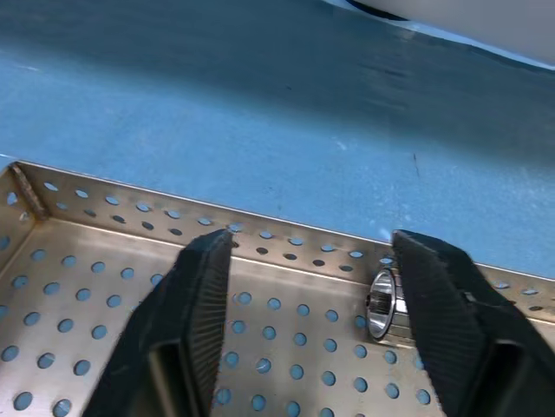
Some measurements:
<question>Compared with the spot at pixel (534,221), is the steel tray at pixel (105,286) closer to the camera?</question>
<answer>yes</answer>
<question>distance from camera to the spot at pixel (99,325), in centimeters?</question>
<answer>14.4 cm</answer>
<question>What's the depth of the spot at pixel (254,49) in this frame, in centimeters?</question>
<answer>31.0 cm</answer>
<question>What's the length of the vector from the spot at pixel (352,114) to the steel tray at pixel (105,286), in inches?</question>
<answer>8.3 in</answer>
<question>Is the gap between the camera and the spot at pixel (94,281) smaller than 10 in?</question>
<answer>yes</answer>
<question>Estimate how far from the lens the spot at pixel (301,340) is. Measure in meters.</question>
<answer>0.155 m</answer>
